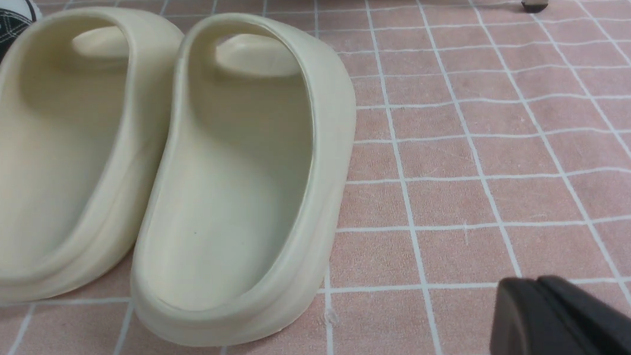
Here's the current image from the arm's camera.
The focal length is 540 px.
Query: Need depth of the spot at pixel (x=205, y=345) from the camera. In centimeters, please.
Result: Maybe 24.5cm.
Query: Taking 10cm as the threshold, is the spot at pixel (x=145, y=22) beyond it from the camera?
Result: yes
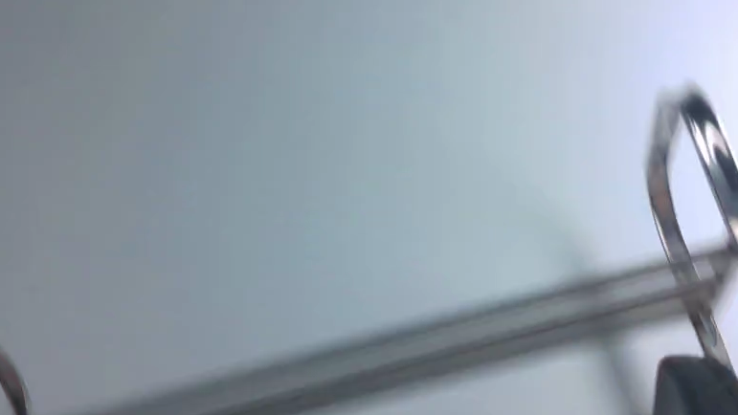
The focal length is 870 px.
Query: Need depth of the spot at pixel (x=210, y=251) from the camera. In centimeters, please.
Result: Maybe 100.5cm.
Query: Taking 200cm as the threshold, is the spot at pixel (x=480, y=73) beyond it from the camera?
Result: no
